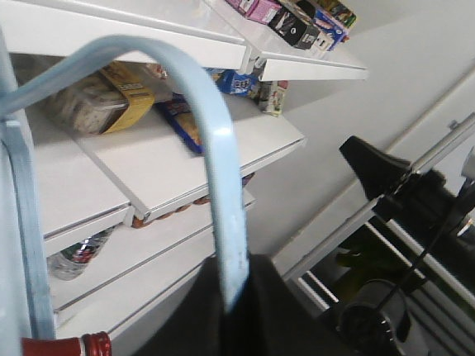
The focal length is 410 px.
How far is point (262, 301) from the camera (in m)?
0.09
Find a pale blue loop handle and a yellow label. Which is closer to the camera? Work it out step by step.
Pale blue loop handle: at (193, 82), depth ~ 8.5 cm
Yellow label: at (140, 98), depth ~ 70.2 cm
Compare the depths: 8.5 < 70.2
Closer to the camera: pale blue loop handle
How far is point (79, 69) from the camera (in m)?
0.12
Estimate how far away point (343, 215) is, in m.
1.52
